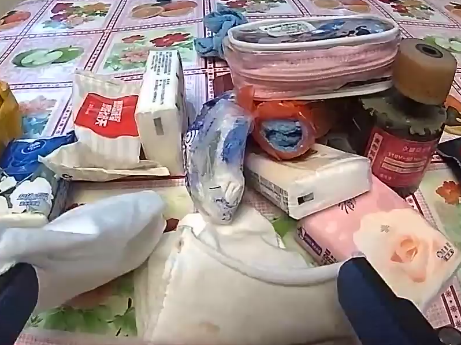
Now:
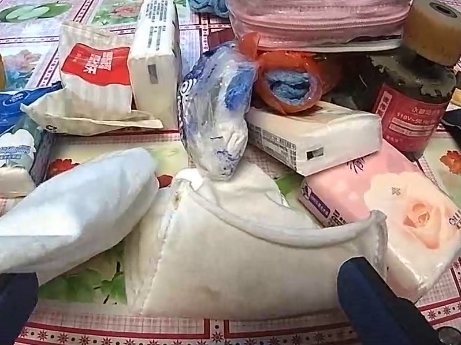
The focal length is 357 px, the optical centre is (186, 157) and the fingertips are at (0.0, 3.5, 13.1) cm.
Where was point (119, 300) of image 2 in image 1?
[130, 333]
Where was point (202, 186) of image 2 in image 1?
[203, 231]
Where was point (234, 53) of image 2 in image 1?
[231, 107]
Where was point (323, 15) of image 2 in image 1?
[313, 67]
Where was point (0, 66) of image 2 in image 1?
[17, 114]
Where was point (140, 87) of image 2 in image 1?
[147, 138]
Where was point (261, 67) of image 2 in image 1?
[257, 118]
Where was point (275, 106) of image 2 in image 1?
[271, 153]
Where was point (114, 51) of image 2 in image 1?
[124, 100]
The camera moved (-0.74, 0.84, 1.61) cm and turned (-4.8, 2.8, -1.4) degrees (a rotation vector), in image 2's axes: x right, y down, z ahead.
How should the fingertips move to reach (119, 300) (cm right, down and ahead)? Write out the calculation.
Same point in image 1: (130, 333)
Lens distortion: too large to triangulate
Depth by eye ≈ 13.9 cm
Right of the camera ≈ -2.8 cm
Down from the camera ≈ 6.0 cm
From the fingertips = (right, down, depth) - fingertips = (-2.8, 6.0, 13.9) - (0.0, 3.5, 13.1) = (-2.8, 2.5, 0.8) cm
Would closing now pinch that exact spot? no
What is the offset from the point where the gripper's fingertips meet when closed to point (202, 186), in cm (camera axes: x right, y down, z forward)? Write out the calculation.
Same point in image 1: (203, 231)
Lens distortion: small
Without the rotation = (203, 231) rotated by (4.8, -2.8, 1.4) degrees = (184, 200)
Parallax in x = 184 - 202 = -18 px
Pixels from centre = 184 - 186 = -2 px
Depth = (focal length * move right - pixels from centre * move ahead) / parallax = (357 * (-0.74) - (-2) * 1.61) / (-18) = (-264.18 - (-3.22)) / (-18) = -260.96 / (-18) = 14.5 cm
Right of the camera = (x - centre x) * depth / focal length = (202 - 186) * 14.5 / 357 = 0.6 cm
Down from the camera = (y - centre y) * depth / focal length = (186 - 157) * 14.5 / 357 = 1.2 cm
From the fingertips = (right, down, depth) - fingertips = (0.6, 1.2, 14.5) - (0.0, 3.5, 13.1) = (0.6, -2.3, 1.4) cm
Would closing now pinch that exact spot? no
